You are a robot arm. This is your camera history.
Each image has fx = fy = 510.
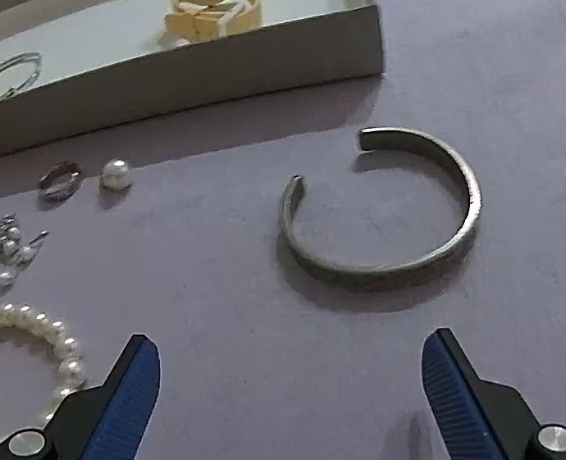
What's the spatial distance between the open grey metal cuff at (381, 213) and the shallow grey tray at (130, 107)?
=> 13.1 centimeters
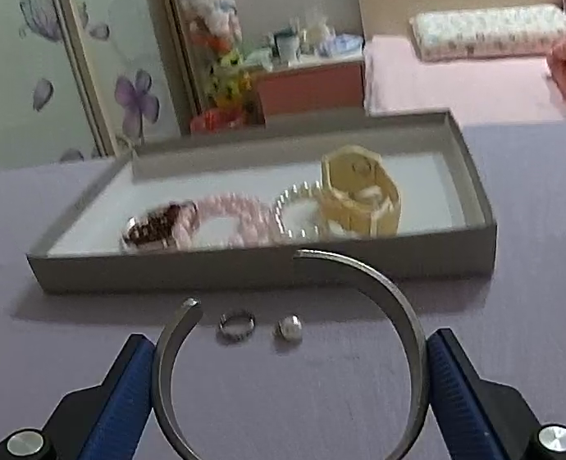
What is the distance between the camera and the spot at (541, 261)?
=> 28.7 centimeters
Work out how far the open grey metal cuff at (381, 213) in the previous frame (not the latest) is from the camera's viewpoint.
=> 17.0 centimeters
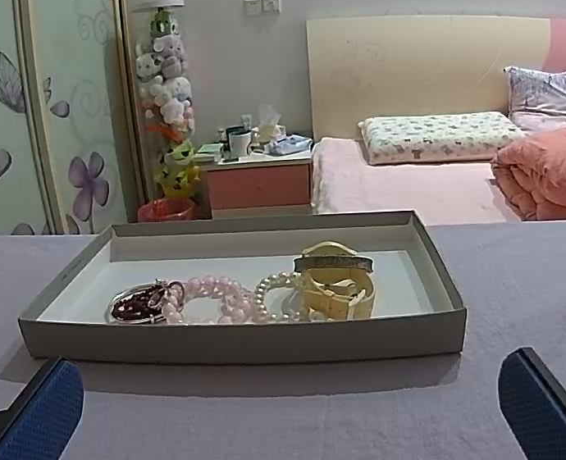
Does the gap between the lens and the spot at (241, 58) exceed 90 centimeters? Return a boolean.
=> True
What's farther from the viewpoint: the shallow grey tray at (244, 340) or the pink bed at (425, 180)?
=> The pink bed
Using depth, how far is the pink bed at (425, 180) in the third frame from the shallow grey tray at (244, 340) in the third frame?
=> 145.6 centimeters
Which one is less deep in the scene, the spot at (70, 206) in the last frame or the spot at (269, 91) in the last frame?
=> The spot at (70, 206) in the last frame
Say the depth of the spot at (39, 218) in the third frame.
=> 160.5 centimeters
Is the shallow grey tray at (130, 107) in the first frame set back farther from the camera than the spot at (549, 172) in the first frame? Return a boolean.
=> True
